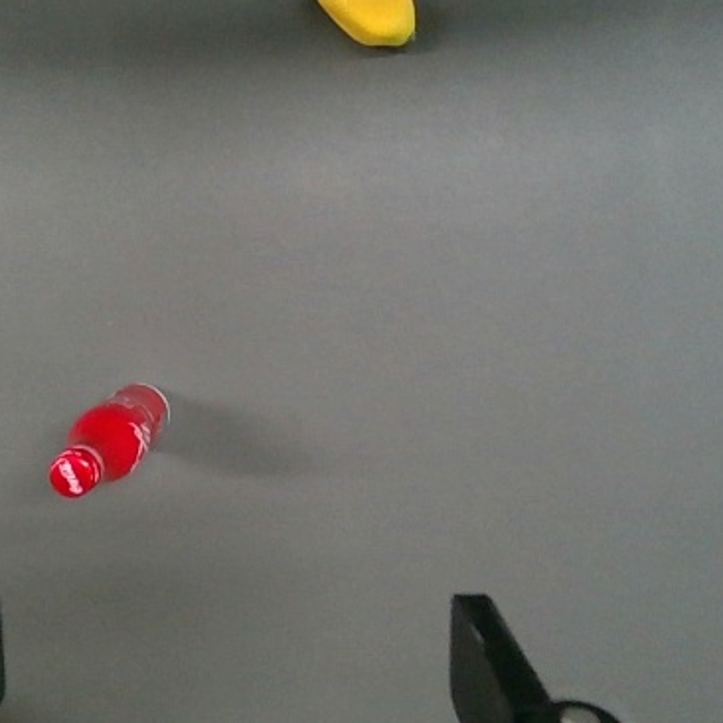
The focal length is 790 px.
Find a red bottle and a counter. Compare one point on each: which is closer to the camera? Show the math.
Red bottle: at (105, 441), depth ≈ 49.4 cm
Counter: at (514, 307), depth ≈ 60.4 cm
Depths: 49.4 < 60.4
Closer: red bottle
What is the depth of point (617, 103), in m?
0.578
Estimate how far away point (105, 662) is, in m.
0.665
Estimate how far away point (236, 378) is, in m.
0.621
